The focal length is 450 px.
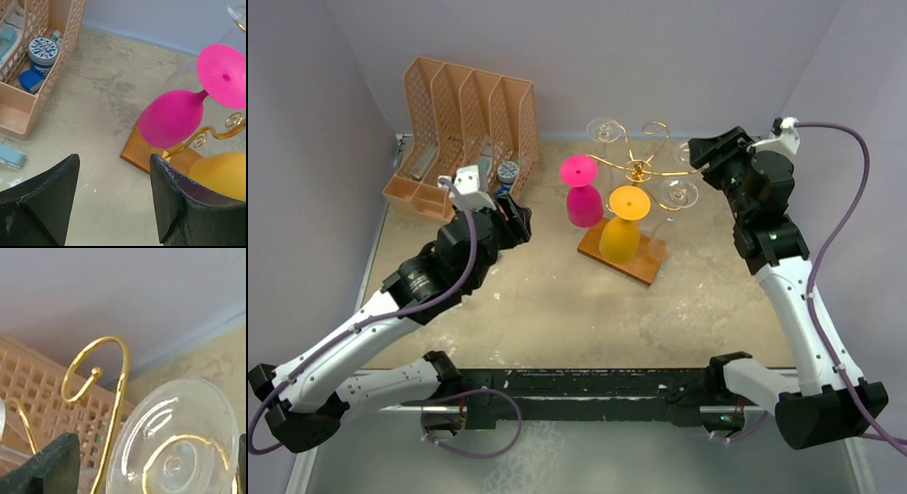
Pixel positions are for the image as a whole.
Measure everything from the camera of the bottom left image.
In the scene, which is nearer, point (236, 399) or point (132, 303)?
point (236, 399)

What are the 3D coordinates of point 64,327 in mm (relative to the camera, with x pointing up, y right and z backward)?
(69, -92, -731)

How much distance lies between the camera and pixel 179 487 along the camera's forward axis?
0.528ft

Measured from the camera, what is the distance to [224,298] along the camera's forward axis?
2.169 ft

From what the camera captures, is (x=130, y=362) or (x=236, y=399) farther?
(x=130, y=362)

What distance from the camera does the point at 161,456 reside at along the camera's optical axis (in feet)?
0.57

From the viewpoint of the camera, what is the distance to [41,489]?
4.00 inches

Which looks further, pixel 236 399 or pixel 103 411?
pixel 103 411

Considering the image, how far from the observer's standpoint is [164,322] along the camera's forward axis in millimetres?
709

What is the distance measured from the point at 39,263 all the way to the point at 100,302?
4.19 inches

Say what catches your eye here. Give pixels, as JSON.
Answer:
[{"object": "wine glass rack", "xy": [123, 386]}]

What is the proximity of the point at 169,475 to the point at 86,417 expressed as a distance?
49.4 centimetres

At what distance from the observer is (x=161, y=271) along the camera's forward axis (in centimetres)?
62.4

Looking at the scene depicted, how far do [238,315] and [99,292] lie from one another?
8.20 inches

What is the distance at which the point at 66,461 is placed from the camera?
127mm

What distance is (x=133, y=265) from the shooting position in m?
0.62

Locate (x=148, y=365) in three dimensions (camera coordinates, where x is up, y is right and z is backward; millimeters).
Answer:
(8, 45, -769)

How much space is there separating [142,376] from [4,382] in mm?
263
